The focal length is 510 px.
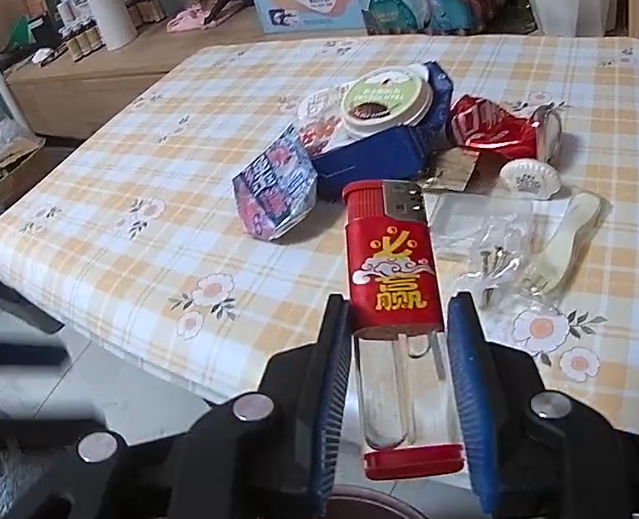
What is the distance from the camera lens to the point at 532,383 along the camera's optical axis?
86mm

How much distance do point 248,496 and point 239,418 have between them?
1.5cm

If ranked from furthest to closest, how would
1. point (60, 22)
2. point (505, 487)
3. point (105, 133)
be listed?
point (60, 22), point (105, 133), point (505, 487)

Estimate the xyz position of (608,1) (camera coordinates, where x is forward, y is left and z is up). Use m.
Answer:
(0.573, -0.404, 0.361)

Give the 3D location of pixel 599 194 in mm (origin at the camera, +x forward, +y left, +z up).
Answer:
(387, -237, 51)

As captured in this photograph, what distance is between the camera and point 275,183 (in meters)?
0.479

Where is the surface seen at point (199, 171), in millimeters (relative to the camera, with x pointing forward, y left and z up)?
(590, 144, 100)

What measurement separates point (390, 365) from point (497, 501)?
0.056m

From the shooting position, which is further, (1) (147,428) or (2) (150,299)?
(1) (147,428)

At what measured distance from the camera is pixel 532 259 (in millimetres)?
354

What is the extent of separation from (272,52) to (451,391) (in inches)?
31.42

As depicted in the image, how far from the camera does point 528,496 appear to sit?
65 millimetres

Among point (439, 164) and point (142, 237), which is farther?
point (142, 237)

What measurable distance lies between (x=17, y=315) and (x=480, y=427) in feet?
5.008

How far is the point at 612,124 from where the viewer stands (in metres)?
0.447

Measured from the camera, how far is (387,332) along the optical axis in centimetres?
12.5

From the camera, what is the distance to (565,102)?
493 mm

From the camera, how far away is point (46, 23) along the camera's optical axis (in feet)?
5.077

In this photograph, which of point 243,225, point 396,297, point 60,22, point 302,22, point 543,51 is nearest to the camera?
point 396,297

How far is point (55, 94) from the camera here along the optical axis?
1.425m

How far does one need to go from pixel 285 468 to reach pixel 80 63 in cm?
156.1

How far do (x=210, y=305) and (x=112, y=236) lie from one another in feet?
0.630
